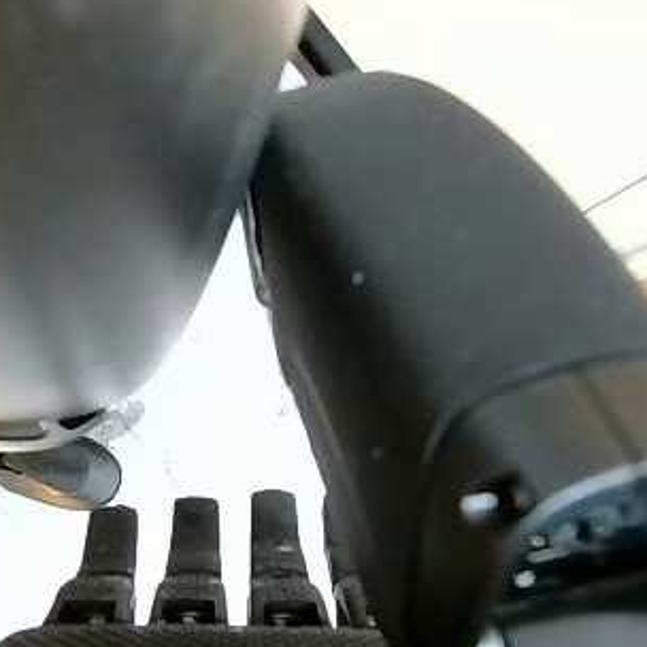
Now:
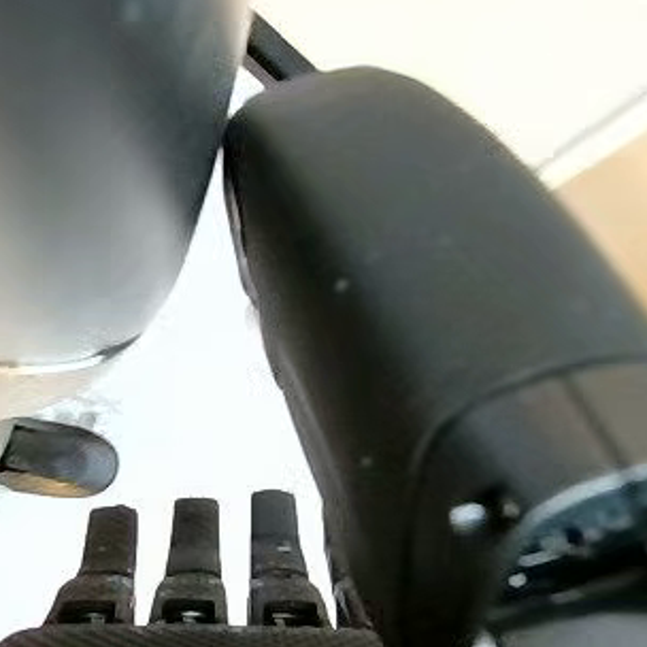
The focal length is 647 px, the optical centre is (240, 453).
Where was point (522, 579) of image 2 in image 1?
on the gripper
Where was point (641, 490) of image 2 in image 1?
on the gripper
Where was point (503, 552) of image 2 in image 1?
on the gripper
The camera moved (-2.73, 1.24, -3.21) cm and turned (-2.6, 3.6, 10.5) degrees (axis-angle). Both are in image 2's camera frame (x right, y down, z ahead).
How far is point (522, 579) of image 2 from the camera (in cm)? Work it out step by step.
Same point in image 1: it moves with the camera, so can't triangulate
Depth ≈ 5.6 cm
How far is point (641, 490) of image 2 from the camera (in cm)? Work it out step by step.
Same point in image 1: it moves with the camera, so can't triangulate
Depth ≈ 4.9 cm
